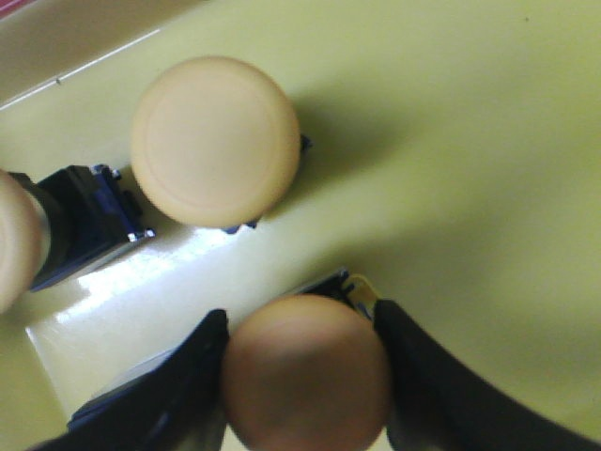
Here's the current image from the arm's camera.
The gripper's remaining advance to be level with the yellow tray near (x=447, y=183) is 71 millimetres.
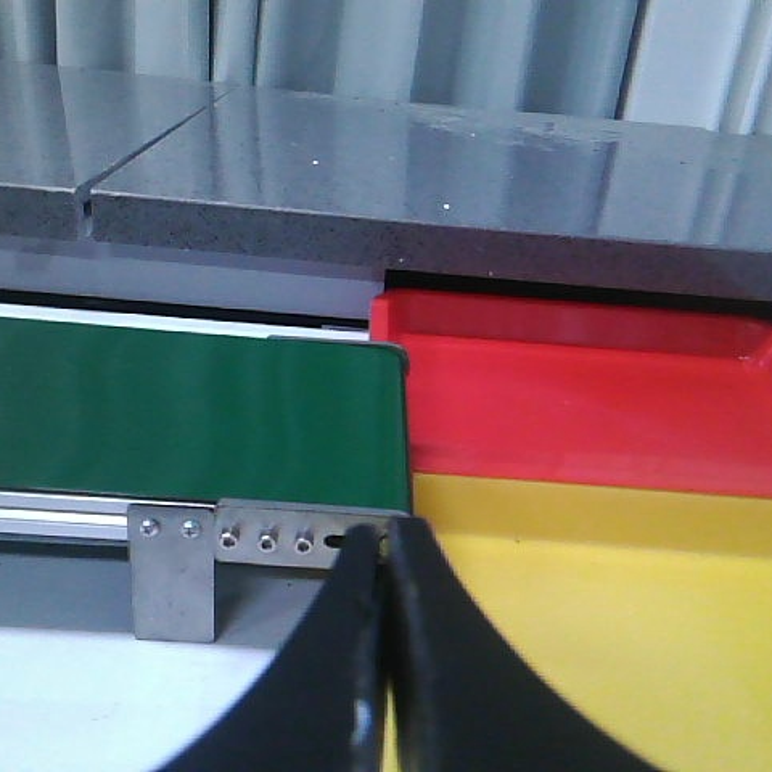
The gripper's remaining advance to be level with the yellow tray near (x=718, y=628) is 201 millimetres.
